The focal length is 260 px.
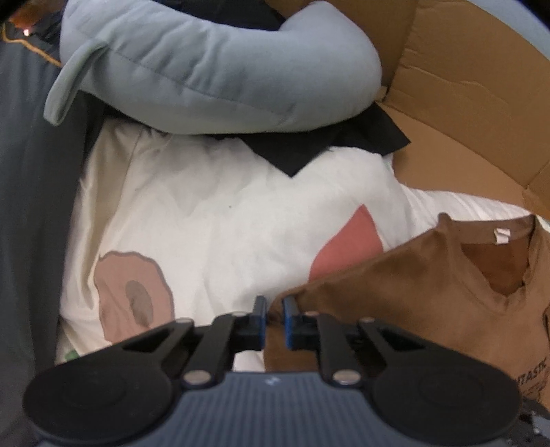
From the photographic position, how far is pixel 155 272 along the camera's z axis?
162 millimetres

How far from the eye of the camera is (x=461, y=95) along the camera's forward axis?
0.222 meters

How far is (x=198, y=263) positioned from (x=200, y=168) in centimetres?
7.2

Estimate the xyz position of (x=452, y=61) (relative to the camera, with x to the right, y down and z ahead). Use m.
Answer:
(0.219, -0.218, 0.189)

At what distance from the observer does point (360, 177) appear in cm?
17.2

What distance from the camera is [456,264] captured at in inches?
7.29

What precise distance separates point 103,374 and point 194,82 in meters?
0.134

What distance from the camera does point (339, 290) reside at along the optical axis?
0.515 ft

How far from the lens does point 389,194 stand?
18.1 cm

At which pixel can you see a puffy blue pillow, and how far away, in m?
[213,65], 0.109 m

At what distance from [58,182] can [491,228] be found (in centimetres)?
39.3

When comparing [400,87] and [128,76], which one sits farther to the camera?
[400,87]

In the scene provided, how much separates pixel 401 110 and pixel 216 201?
30.8cm

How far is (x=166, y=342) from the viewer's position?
0.076m

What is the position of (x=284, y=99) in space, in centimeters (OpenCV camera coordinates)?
(0.7, -8.3, 13.3)

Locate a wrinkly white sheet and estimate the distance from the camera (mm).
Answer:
(223, 220), 163 mm

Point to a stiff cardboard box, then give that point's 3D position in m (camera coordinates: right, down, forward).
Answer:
(457,113), at (0.256, -0.176, 0.249)

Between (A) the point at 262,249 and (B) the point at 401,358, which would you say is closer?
(B) the point at 401,358

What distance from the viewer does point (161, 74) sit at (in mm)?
104

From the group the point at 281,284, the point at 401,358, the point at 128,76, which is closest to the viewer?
the point at 401,358
